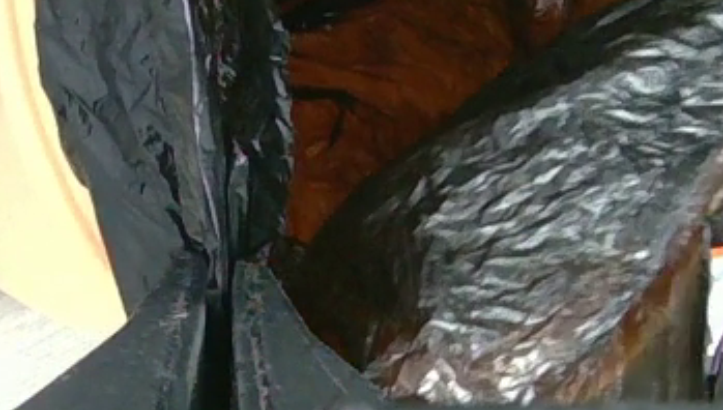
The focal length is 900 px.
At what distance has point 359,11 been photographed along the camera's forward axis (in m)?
0.352

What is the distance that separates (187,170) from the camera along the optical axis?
133mm

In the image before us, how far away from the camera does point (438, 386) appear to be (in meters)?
0.212

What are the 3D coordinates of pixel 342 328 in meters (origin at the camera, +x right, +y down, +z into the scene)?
(-0.005, 0.029, 0.218)

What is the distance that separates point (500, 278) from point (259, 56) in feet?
0.376

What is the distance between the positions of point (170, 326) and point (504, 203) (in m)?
0.145

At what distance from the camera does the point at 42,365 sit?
0.402 m

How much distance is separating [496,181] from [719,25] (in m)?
0.078

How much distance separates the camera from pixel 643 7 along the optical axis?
26.9 centimetres

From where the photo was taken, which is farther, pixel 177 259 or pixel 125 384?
pixel 177 259

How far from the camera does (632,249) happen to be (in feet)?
0.777

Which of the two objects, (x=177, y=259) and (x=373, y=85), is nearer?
(x=177, y=259)

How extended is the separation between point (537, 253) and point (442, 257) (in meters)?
0.024

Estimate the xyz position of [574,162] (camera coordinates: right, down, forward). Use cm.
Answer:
(5.4, -1.1, 24.4)

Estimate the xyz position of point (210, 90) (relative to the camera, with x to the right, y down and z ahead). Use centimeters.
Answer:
(-2.3, -1.7, 13.0)

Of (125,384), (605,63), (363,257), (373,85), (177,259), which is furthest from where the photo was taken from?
(373,85)

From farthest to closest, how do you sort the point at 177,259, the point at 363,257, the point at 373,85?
1. the point at 373,85
2. the point at 363,257
3. the point at 177,259

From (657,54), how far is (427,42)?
0.114m

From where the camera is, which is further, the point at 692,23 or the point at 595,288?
the point at 692,23

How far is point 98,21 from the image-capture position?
5.33 inches

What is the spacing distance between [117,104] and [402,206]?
0.112 meters

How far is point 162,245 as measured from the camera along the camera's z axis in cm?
14.1

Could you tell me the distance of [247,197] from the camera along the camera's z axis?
137 millimetres
